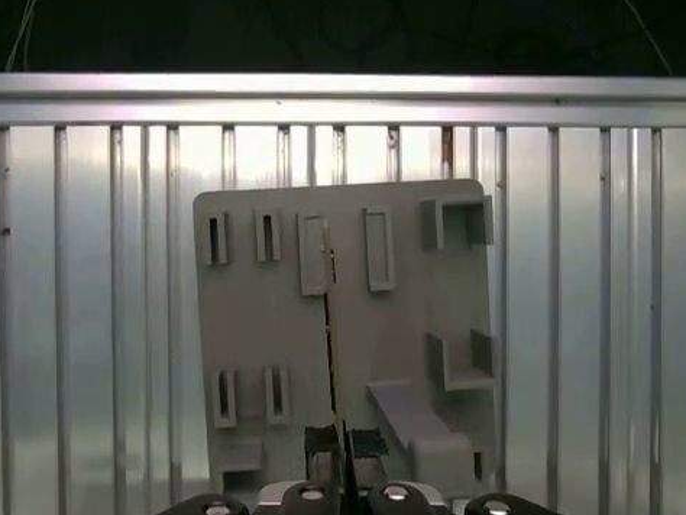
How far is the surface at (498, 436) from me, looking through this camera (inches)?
Approx. 17.1 inches.
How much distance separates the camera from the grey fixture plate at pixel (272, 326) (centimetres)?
Approx. 40.5 centimetres.
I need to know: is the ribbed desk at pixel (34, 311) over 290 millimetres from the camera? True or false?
True.
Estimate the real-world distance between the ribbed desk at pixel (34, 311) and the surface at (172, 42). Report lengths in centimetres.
Approx. 94.4 centimetres.
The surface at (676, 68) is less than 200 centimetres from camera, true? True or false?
True.
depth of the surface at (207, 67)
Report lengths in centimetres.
Approx. 119.5 centimetres.
